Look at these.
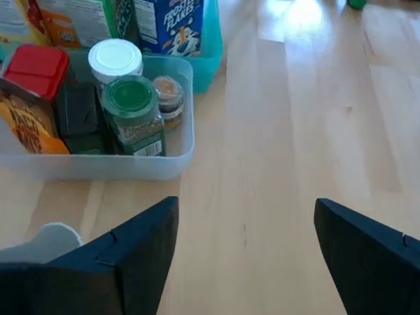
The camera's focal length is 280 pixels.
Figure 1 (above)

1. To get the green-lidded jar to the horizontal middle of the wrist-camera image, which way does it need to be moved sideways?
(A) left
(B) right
(B)
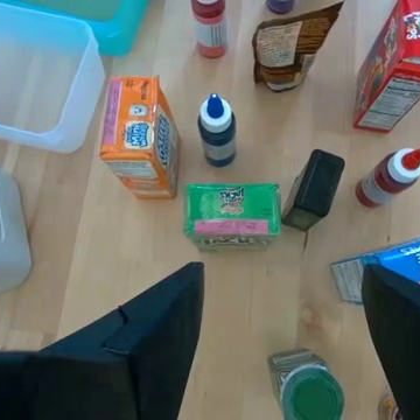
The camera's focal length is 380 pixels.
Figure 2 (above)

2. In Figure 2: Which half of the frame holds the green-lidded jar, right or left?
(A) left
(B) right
(B)
